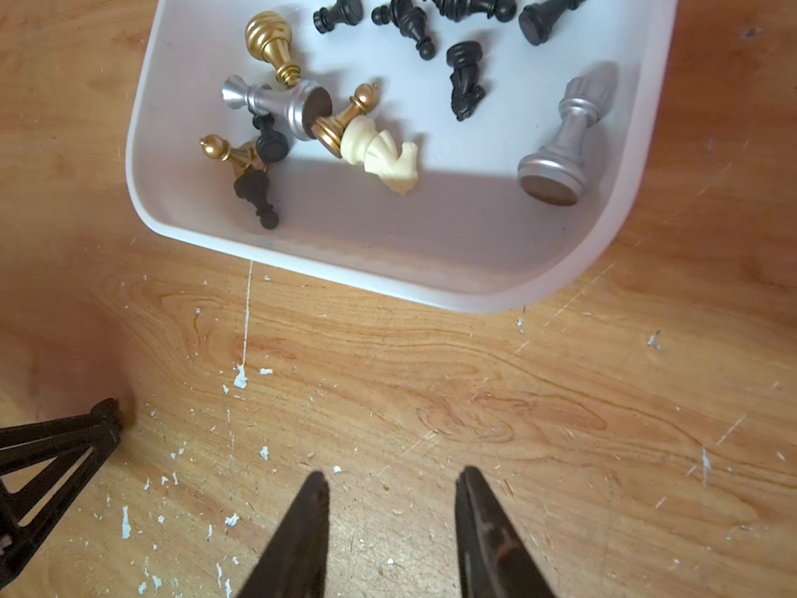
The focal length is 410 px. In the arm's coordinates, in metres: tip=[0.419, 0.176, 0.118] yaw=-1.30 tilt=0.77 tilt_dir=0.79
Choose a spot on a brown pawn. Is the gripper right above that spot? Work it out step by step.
Brown pawn: pixel (329, 127)
Spot straight below the gripper: (494, 419)
Gap right in the image ≈ -0.075 m
Gap up in the image ≈ 0.137 m
Image right, in the arm's axes = (cos(yaw), sin(yaw)) = (cos(-1.30), sin(-1.30)) = (0.267, -0.964)
Image up, in the arm's axes = (-sin(yaw), cos(yaw)) = (0.964, 0.267)
Move = gap right · image right + gap up · image up = -0.075 · (0.267, -0.964) + 0.137 · (0.964, 0.267) = (0.112, 0.109) m
Target = tip + move = (0.419, 0.176) + (0.112, 0.109) = (0.531, 0.285) m
Length of the move = √(0.112² + 0.109²) = 0.156 m
Lined up (within 0.02 m)? 0.156 ≥ 0.02, so no
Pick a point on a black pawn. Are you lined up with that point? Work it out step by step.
Black pawn: pixel (537, 17)
Spot straight below the gripper: (494, 419)
Gap right in the image ≈ 0.031 m
Gap up in the image ≈ 0.167 m
Image right, in the arm's axes = (cos(yaw), sin(yaw)) = (cos(-1.30), sin(-1.30)) = (0.267, -0.964)
Image up, in the arm's axes = (-sin(yaw), cos(yaw)) = (0.964, 0.267)
Move = gap right · image right + gap up · image up = 0.031 · (0.267, -0.964) + 0.167 · (0.964, 0.267) = (0.169, 0.015) m
Target = tip + move = (0.419, 0.176) + (0.169, 0.015) = (0.588, 0.191) m
Length of the move = √(0.169² + 0.015²) = 0.170 m
Lined up (within 0.02 m)? 0.170 ≥ 0.02, so no
